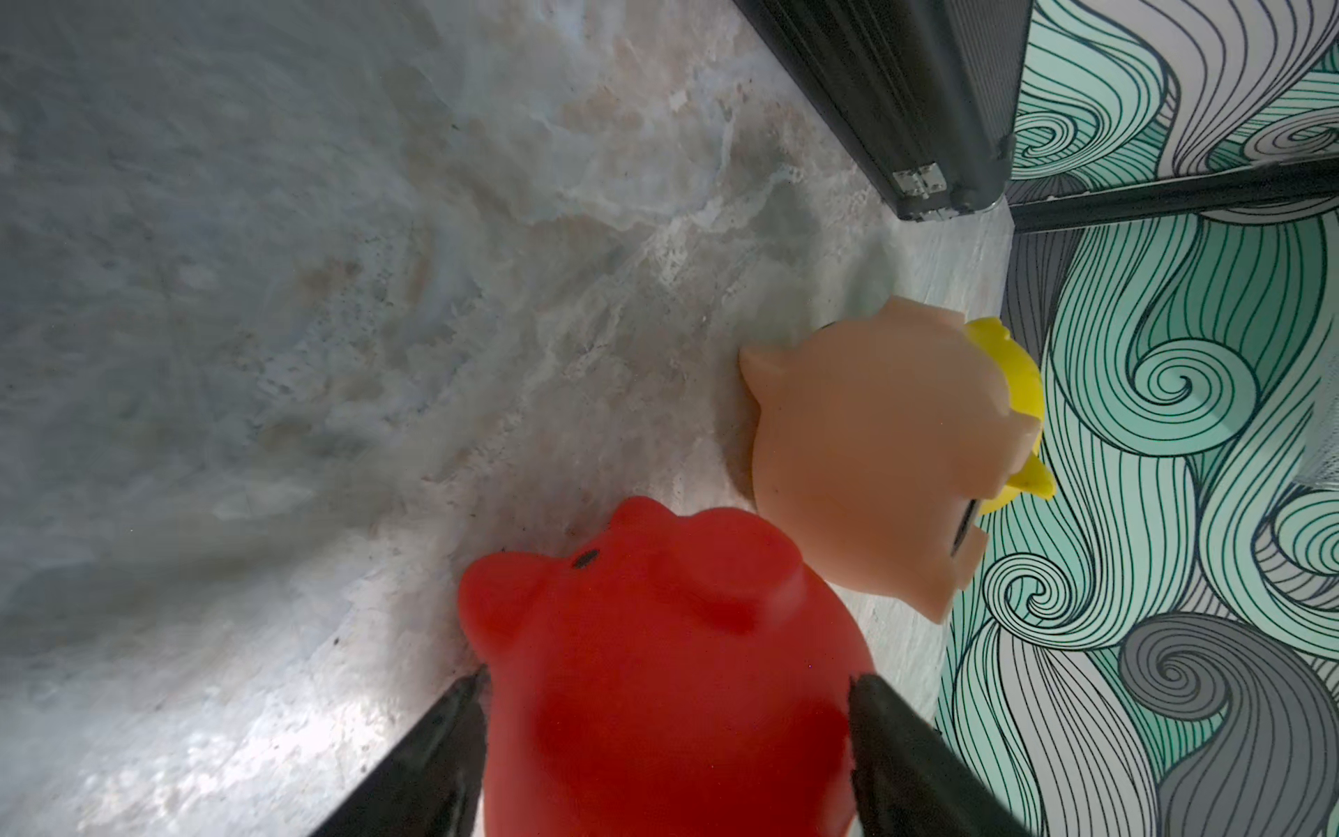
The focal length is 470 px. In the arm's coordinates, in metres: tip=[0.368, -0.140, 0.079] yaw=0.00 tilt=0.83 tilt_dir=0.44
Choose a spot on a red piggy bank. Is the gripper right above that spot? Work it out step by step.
Red piggy bank: at (671, 652)
Going straight down, the gripper lands at: (660, 693)
Gap right in the picture ≈ 0.003 m
Gap up in the picture ≈ 0.008 m
Picture right, in the arm's axes = (cos(yaw), sin(yaw)) = (cos(0.00), sin(0.00)) = (1.000, 0.000)
Picture up, in the arm's axes = (-sin(yaw), cos(yaw)) = (0.000, 1.000)
Move = gap right × picture right + gap up × picture up = 0.003 × (1.000, 0.000) + 0.008 × (0.000, 1.000) = (0.003, 0.008) m
Target = tip + move = (0.368, -0.140) + (0.003, 0.008) = (0.371, -0.132) m
Length of the move = √(0.003² + 0.008²) = 0.009 m
Lined up (within 0.02 m)? 0.009 < 0.02, so yes
